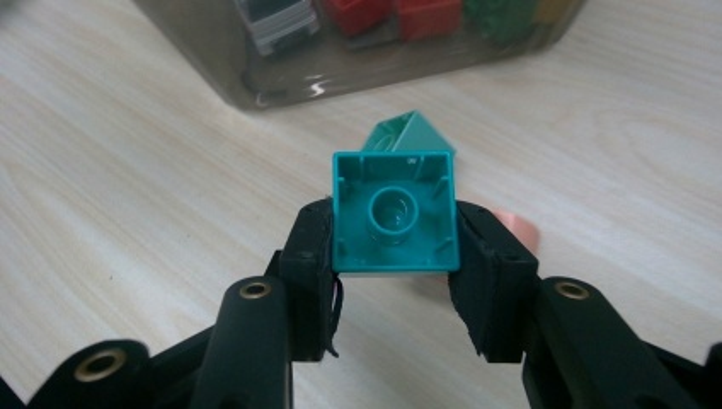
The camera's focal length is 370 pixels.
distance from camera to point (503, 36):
195 millimetres
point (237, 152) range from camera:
199 millimetres
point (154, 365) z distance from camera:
60 millimetres
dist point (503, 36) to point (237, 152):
154 millimetres
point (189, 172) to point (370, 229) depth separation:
106 millimetres
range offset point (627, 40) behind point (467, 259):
114 millimetres
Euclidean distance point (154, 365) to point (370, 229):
53 millimetres
